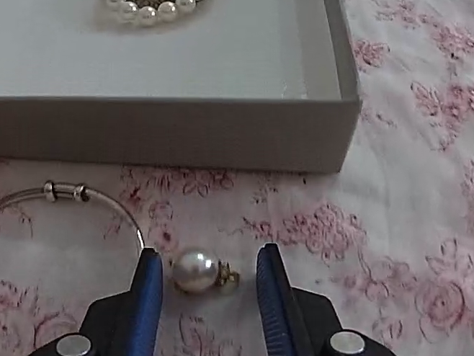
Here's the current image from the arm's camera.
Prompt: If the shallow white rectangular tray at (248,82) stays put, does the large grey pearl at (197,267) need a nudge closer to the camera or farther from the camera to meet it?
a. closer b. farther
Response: b. farther

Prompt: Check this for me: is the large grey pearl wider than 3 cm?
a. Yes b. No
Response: b. No

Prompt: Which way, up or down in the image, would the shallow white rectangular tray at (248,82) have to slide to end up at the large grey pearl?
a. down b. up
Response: a. down

